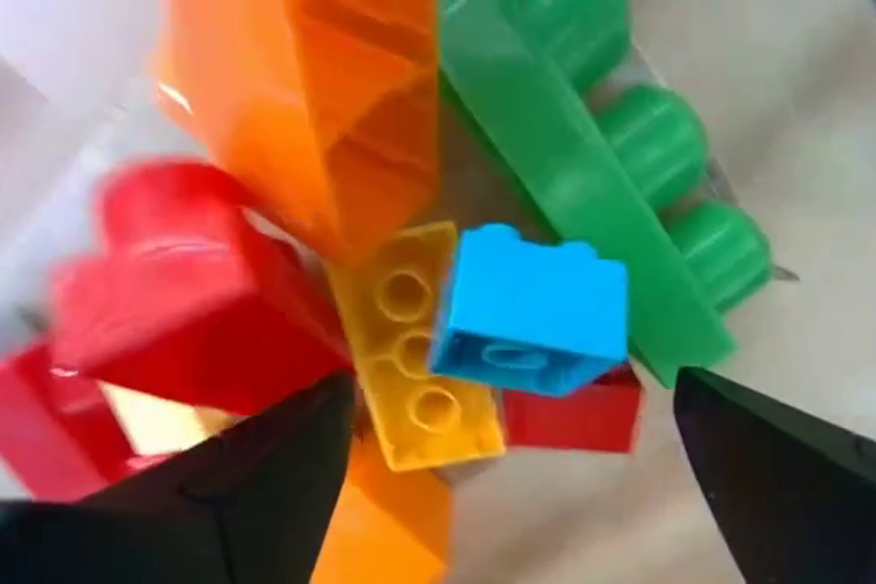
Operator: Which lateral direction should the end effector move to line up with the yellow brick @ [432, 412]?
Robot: left
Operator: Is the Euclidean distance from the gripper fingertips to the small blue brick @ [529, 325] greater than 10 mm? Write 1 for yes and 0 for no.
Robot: 1
